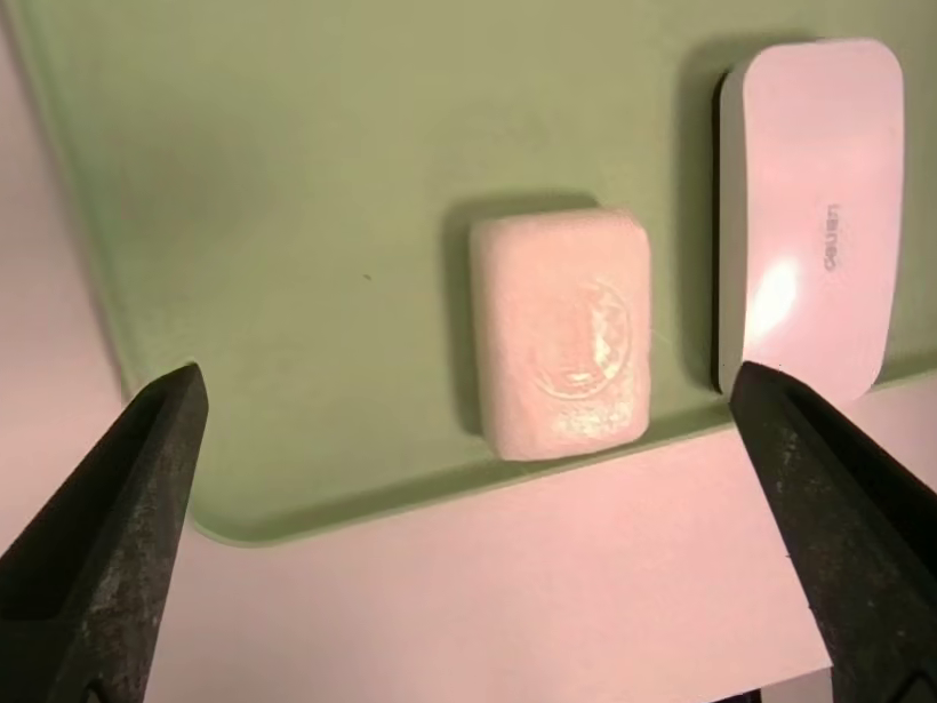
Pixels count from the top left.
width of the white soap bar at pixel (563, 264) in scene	6 centimetres
